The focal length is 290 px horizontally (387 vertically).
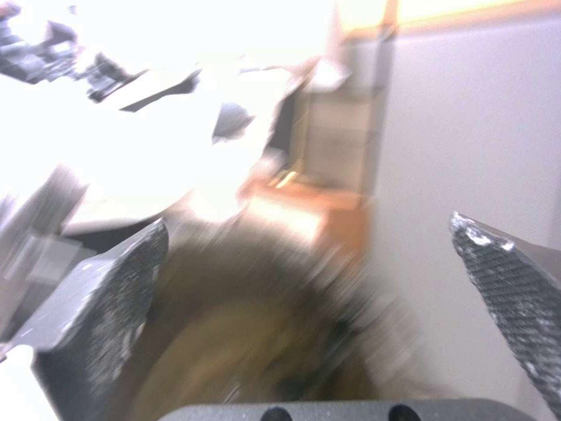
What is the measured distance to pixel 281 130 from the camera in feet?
4.672

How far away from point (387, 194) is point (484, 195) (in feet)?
1.041

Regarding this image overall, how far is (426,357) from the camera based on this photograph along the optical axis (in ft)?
3.469

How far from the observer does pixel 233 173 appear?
3.814ft

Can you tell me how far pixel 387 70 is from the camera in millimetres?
1066

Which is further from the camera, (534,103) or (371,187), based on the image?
(371,187)

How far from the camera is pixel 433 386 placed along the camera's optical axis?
1.052 metres

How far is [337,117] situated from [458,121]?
0.473 metres

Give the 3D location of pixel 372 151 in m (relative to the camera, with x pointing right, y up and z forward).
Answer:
(0.368, 0.177, 1.138)

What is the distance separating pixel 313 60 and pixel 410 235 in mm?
632

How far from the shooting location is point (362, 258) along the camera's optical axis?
1.116m

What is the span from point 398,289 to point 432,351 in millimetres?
200

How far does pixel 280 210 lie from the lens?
107.7 centimetres

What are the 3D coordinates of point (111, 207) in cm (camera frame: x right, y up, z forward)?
(-51.5, 0.8, 86.8)

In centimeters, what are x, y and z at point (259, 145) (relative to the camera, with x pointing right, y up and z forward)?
(-9.1, 21.4, 126.0)

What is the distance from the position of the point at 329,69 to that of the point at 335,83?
0.058 m

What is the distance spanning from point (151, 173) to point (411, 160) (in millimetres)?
905

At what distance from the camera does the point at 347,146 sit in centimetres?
121.9

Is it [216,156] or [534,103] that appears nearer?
[534,103]

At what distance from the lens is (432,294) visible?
102.1 centimetres
